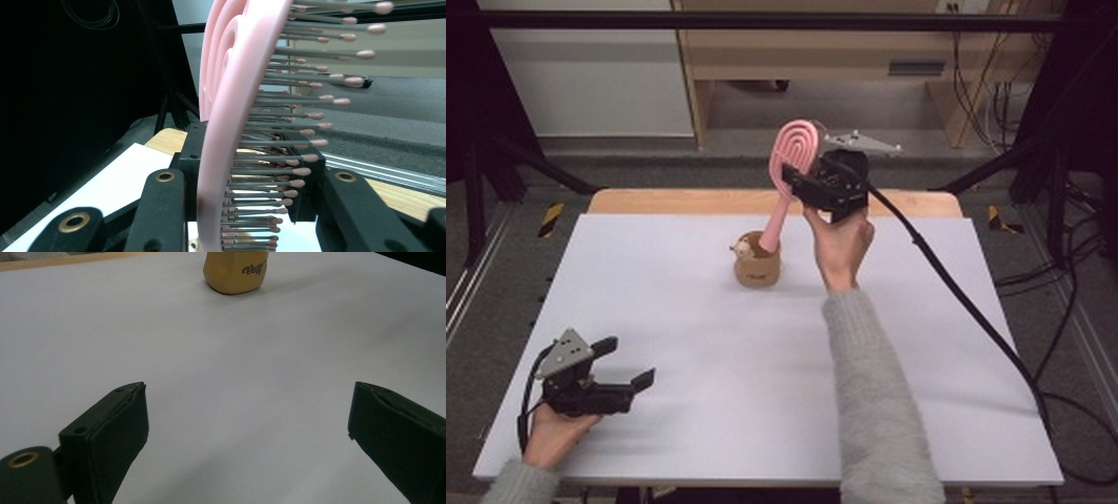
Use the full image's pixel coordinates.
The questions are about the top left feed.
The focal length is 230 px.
In this photo, of the pink brush near x=232, y=105 and point x=90, y=102, the one closer to the camera is the pink brush near x=232, y=105.
Straight-line distance, the pink brush near x=232, y=105 to point x=348, y=116: 166 cm.
The range from the camera to point x=205, y=198 is 6 cm.
Point x=190, y=91 is at a depth of 155 cm.
Measured in 3D, the distance from point x=205, y=198 to point x=190, y=91 is 152 cm.
